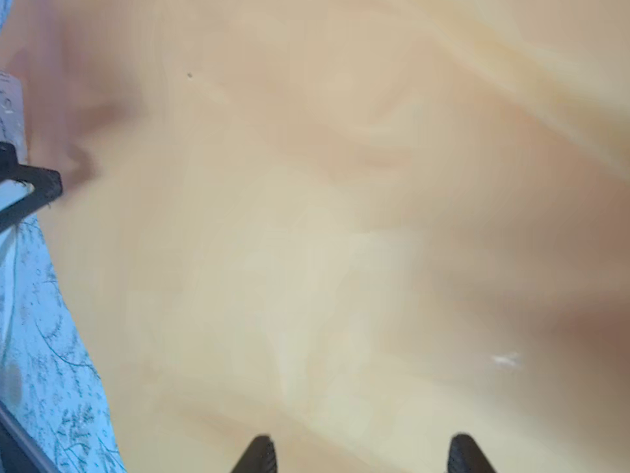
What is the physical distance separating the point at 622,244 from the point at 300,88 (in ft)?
0.434

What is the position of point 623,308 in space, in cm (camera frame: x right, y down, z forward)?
(8.1, 1.8, 10.7)

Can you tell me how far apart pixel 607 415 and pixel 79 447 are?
1.178ft

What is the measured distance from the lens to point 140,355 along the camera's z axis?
0.284 metres

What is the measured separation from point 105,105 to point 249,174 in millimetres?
161

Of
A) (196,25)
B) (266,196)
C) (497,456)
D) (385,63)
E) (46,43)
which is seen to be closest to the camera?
(497,456)

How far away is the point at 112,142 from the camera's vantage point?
0.308 m

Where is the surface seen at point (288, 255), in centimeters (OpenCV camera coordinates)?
(-1.0, 0.7, 19.3)

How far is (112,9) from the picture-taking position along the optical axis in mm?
304

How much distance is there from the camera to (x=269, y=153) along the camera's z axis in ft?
0.655

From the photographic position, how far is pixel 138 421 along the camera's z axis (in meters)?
0.289

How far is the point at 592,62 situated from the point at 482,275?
0.065 m

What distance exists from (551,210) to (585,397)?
1.92 inches

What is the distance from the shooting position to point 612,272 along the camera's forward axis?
0.109 metres

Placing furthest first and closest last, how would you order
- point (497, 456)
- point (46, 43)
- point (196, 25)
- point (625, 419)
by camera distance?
point (46, 43) → point (196, 25) → point (497, 456) → point (625, 419)

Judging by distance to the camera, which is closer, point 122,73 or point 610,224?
point 610,224

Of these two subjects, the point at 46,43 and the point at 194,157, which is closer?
the point at 194,157

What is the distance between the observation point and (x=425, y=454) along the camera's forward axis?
0.491ft

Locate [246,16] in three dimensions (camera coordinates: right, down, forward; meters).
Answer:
(-0.032, -0.099, 0.210)

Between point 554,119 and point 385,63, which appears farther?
point 385,63

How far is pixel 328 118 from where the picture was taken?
17.6 centimetres

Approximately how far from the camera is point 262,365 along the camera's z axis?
206mm

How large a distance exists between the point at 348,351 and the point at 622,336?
94mm
